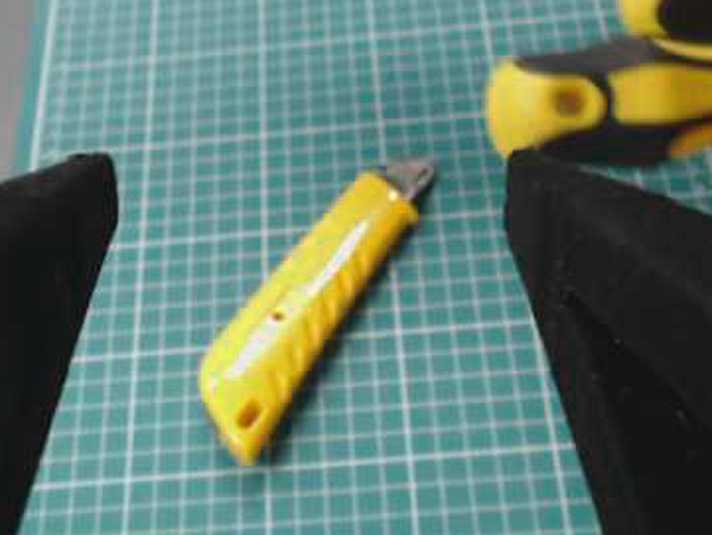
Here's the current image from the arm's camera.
<question>Not the length, the width: how wide is the cutter? A rough figure will do.</question>
<answer>about 3 centimetres</answer>
<question>What's the distance from my viewpoint to the cutter? A rough figure will do.</question>
<answer>about 45 centimetres</answer>
